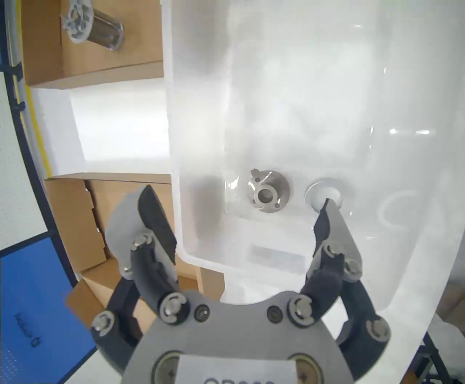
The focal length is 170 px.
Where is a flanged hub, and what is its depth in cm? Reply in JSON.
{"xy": [268, 194], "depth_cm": 21.5}
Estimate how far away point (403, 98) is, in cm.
15.7
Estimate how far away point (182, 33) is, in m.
0.146
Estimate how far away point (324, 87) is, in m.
0.178
